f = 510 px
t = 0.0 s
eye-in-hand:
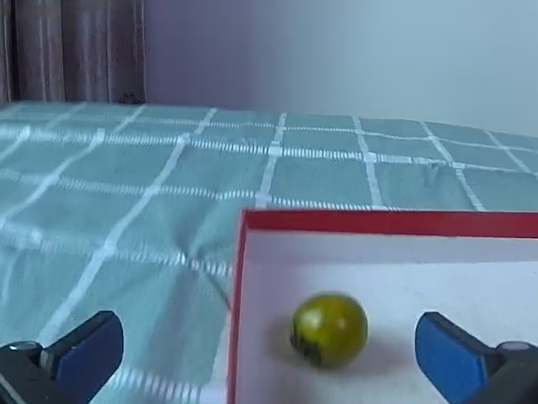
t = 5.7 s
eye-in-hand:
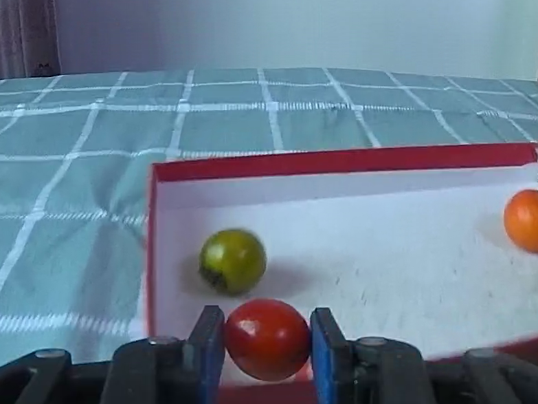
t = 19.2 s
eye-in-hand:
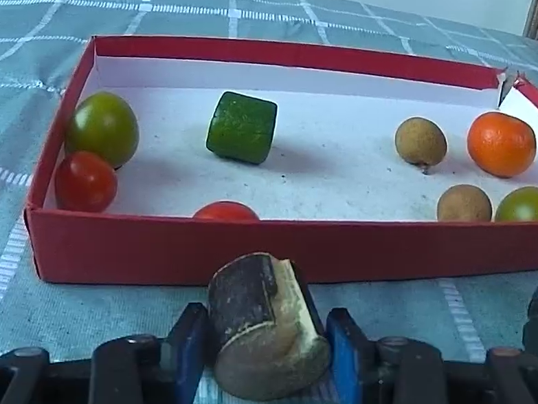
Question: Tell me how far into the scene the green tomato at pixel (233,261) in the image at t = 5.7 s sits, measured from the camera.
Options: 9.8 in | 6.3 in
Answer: 9.8 in

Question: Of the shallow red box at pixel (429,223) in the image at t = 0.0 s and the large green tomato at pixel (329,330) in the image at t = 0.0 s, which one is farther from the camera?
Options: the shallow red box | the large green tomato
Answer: the shallow red box

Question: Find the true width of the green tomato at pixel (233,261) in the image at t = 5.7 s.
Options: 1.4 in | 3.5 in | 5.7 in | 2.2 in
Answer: 1.4 in

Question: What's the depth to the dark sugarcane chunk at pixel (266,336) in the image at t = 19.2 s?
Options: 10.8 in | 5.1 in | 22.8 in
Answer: 5.1 in

